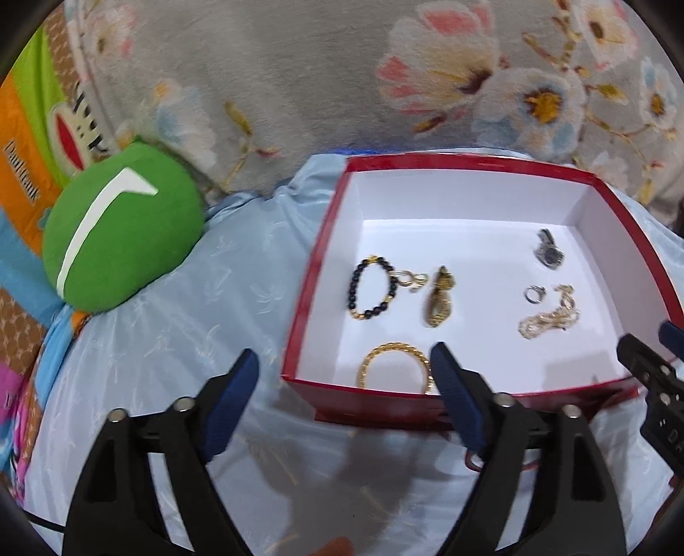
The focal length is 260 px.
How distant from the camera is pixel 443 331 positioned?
0.213m

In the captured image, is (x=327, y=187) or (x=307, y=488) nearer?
(x=307, y=488)

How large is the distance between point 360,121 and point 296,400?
1.209 ft

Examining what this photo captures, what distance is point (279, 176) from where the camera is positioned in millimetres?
425

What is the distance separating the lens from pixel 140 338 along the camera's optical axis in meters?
0.266

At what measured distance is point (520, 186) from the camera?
24.1 centimetres

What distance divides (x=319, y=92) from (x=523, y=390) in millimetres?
420

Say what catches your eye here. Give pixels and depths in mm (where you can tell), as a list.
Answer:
- white pearl bracelet [547, 320]
- gold watch [438, 297]: 228 mm
- gold chain bangle [395, 369]

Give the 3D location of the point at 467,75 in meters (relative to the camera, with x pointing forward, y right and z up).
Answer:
(0.247, 0.169, 0.274)

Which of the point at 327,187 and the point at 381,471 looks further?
the point at 327,187

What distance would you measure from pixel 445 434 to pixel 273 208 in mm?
342

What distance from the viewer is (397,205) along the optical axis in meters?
0.304

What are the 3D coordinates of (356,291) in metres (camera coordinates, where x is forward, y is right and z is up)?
(0.259, 0.015, -0.013)

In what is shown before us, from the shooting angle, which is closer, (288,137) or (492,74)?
(492,74)

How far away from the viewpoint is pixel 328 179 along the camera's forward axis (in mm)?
369

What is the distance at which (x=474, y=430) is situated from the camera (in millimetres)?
63

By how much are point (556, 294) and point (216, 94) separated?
0.512 m

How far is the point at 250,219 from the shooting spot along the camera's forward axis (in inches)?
14.57
